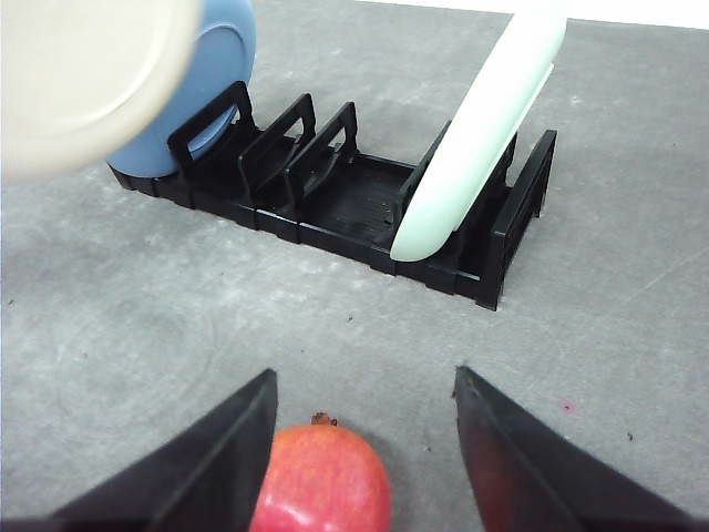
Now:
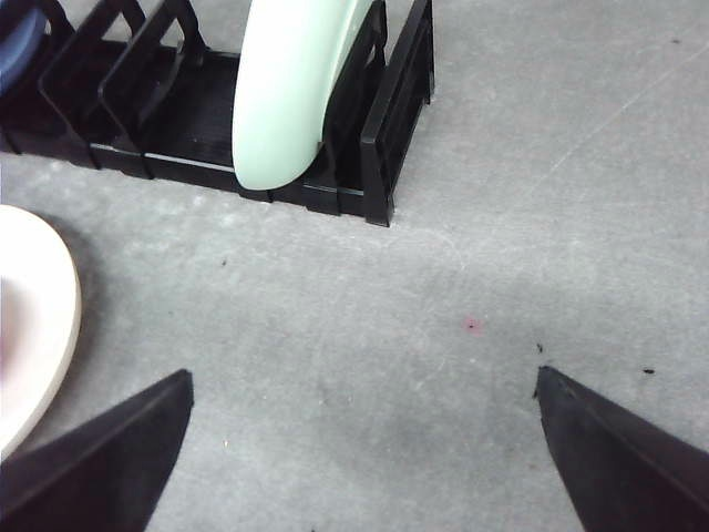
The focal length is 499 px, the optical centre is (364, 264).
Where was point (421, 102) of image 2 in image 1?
[531, 215]
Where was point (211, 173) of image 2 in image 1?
[352, 245]
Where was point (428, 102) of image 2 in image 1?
[537, 216]
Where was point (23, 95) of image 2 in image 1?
[208, 166]
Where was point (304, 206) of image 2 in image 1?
[423, 283]
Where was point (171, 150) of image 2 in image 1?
[320, 223]
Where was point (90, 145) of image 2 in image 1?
[256, 210]
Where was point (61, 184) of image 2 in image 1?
[224, 237]
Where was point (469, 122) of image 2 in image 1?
[572, 237]
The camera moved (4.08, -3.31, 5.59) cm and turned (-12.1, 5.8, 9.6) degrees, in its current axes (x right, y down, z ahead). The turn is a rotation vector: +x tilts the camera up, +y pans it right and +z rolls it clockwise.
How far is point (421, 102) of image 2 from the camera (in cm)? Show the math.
Same point in image 1: (531, 215)
Lens distortion: small
Corrected for the turn = (531, 215) rotated by (12.1, -5.8, -9.6) degrees = (464, 84)
Disparity in x = 464 - 421 = 43 px
Pixels from centre = 464 - 364 = 100 px
Depth = (focal length · move right - pixels from centre · move ahead) / disparity = (499 · 4.08 - 100 · 5.59) / 43 = (2035.92 - 559) / 43 = 1476.92 / 43 = 34.3 cm
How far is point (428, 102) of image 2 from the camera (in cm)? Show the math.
Same point in image 1: (537, 216)
Lens distortion: small
Corrected for the turn = (537, 216) rotated by (12.1, -5.8, -9.6) degrees = (470, 84)
Disparity in x = 470 - 428 = 42 px
Pixels from centre = 470 - 364 = 106 px
Depth = (focal length · move right - pixels from centre · move ahead) / disparity = (499 · 4.08 - 106 · 5.59) / 42 = (2035.92 - 592.54) / 42 = 1443.38 / 42 = 34.4 cm
